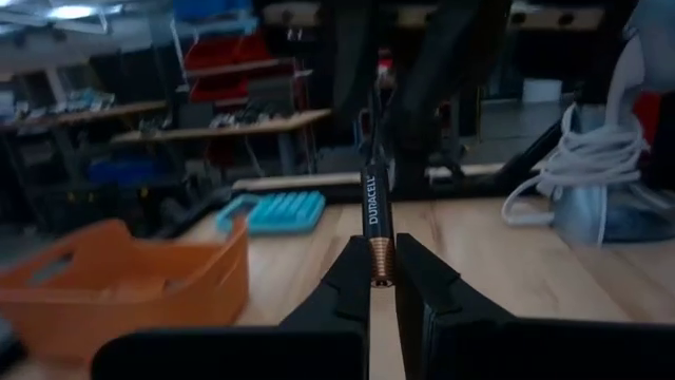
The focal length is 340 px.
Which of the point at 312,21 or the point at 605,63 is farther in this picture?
the point at 605,63

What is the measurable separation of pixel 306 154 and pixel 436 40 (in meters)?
3.253

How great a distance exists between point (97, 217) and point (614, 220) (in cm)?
281.1

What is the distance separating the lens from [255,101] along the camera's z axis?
3163 mm

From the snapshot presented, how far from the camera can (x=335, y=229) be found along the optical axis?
49.3 centimetres

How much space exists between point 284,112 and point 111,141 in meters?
1.488

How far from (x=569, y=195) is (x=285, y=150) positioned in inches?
101.31

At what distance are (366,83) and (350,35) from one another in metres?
0.025

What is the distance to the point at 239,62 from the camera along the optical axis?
327.5 centimetres

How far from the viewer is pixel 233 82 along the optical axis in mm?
3410

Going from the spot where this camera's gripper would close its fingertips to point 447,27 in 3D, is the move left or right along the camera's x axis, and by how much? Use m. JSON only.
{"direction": "right", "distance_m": 0.034}

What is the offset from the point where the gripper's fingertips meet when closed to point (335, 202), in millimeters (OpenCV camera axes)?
(-16, -3, 472)

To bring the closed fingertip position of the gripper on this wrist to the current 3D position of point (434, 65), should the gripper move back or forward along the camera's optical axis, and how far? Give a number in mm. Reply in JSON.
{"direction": "forward", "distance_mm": 21}

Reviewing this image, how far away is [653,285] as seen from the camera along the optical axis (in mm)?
301

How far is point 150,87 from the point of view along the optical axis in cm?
398.8

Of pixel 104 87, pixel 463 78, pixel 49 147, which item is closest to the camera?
pixel 463 78

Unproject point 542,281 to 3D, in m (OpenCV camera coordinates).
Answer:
(0.196, 0.085, 0.326)

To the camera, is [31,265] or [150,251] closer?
[31,265]

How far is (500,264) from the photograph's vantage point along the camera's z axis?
14.24 inches

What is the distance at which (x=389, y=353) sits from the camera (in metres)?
0.266

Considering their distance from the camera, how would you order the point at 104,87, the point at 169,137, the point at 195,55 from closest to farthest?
the point at 169,137, the point at 195,55, the point at 104,87

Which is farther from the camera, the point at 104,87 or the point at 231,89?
the point at 104,87

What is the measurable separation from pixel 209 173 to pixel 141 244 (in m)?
3.261

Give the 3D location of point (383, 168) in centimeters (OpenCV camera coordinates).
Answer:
(1.5, -0.9, 12.1)

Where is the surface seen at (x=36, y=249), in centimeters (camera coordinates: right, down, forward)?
(-231.1, 43.2, 257.3)

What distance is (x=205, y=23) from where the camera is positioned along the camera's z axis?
3276mm

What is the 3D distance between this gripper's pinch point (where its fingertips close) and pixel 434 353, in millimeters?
52
